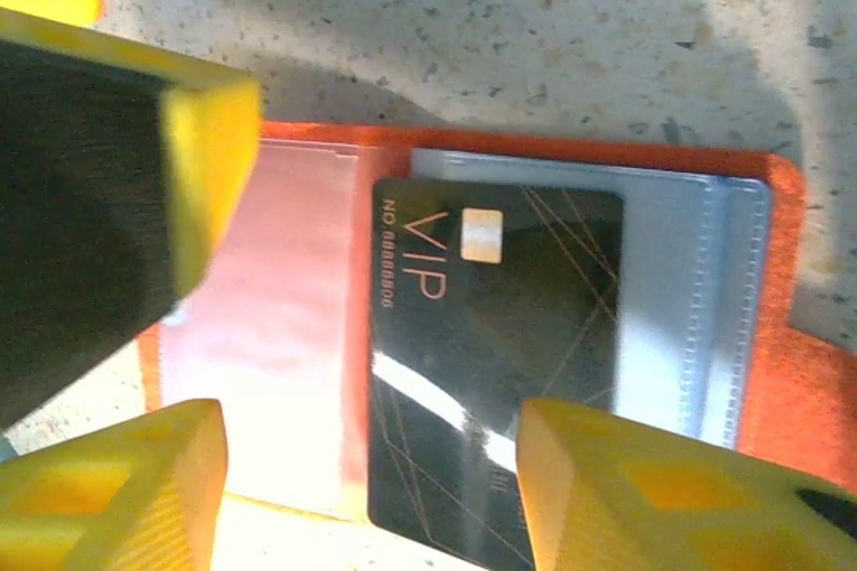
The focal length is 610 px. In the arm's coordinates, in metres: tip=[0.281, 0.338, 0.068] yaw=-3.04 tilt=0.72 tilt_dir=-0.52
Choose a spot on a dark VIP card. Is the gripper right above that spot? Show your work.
Dark VIP card: at (492, 355)
Going straight down, the gripper lands at: (491, 356)
Offset right in the picture: about 0.000 m
Offset up in the picture: about 0.000 m
Picture right, in the arm's axes = (cos(yaw), sin(yaw)) = (cos(-3.04), sin(-3.04)) = (-0.995, -0.101)
Picture up, in the arm's axes = (-sin(yaw), cos(yaw)) = (0.101, -0.995)
Move = offset right * picture right + offset up * picture up = 0.000 * (-0.995, -0.101) + 0.000 * (0.101, -0.995) = (0.000, 0.000) m
New position = tip + move = (0.281, 0.338) + (0.000, 0.000) = (0.281, 0.338) m
Distance to move = sqrt(0.000^2 + 0.000^2) = 0.000 m
Lined up (within 0.02 m)? 0.000 < 0.02, so yes
